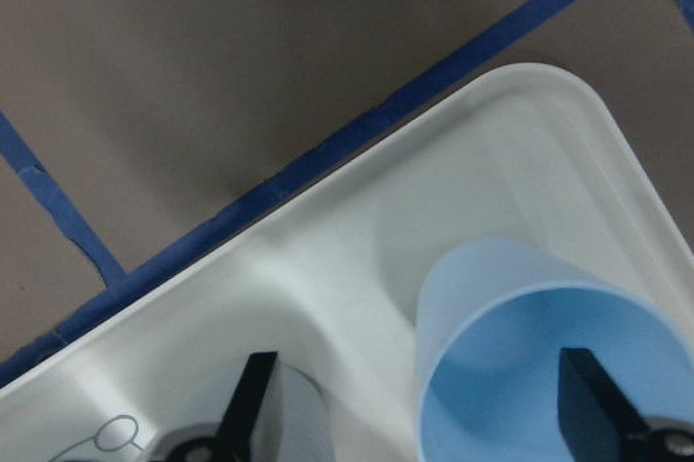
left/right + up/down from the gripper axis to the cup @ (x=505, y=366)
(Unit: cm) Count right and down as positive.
(3.9, 3.1)
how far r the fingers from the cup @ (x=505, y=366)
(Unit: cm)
8.7
